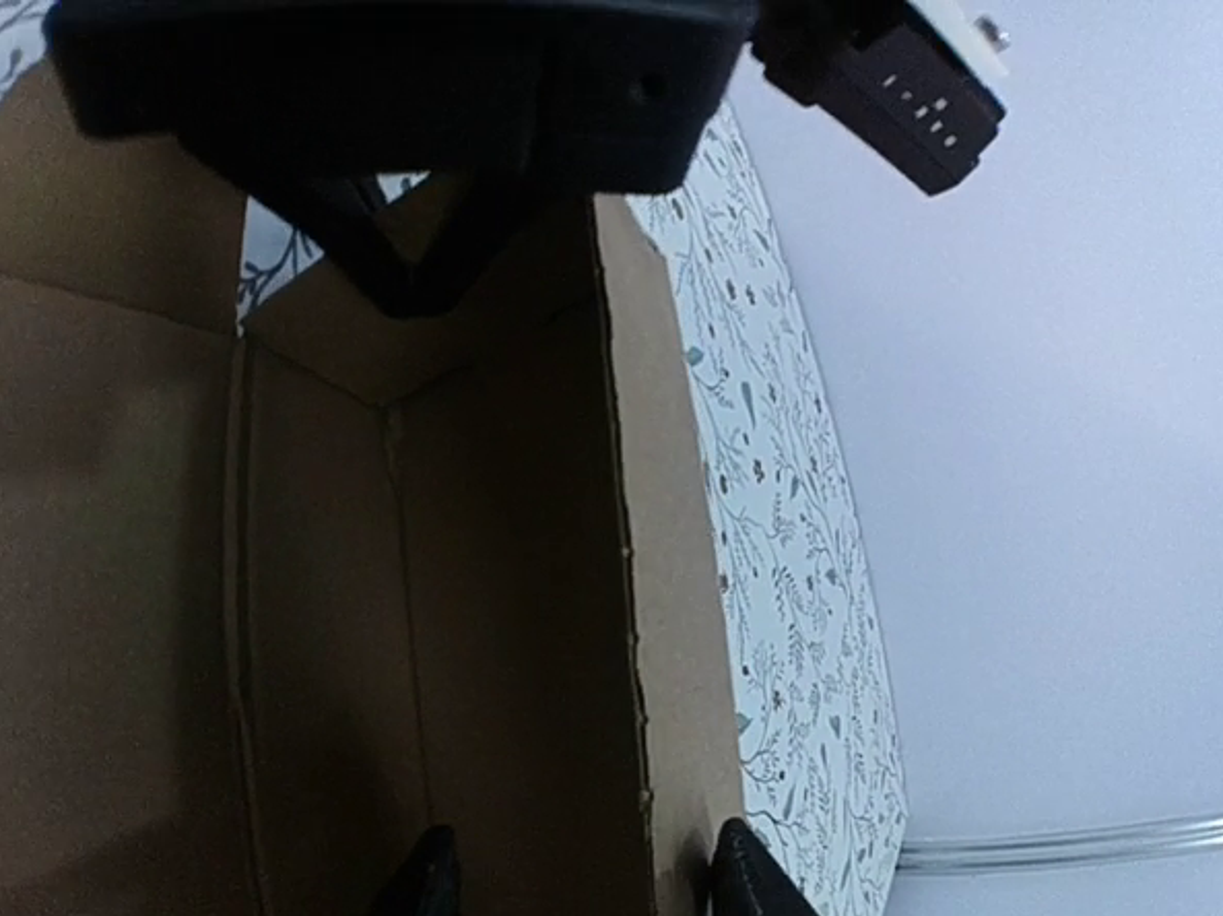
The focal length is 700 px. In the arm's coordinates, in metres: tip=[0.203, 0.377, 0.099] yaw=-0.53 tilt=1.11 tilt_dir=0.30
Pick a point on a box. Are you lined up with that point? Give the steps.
Box: pixel (465, 558)
Going straight down, the gripper lands at: (584, 853)
Error right in the picture: about 0.029 m, after correcting for the viewing angle (in raw pixels, the point is left of the landing spot)
Error up in the picture: about 0.057 m
Picture right, in the arm's axes = (cos(yaw), sin(yaw)) = (cos(-0.53), sin(-0.53)) = (0.863, -0.506)
Picture up, in the arm's axes = (-sin(yaw), cos(yaw)) = (0.506, 0.863)
Move = error right * picture right + error up * picture up = 0.029 * (0.863, -0.506) + 0.057 * (0.506, 0.863) = (0.054, 0.035) m
Target = tip + move = (0.203, 0.377) + (0.054, 0.035) = (0.257, 0.412) m
Length of the move = sqrt(0.054^2 + 0.035^2) = 0.064 m
Lined up (within 0.02 m)? 0.064 >= 0.02, so no
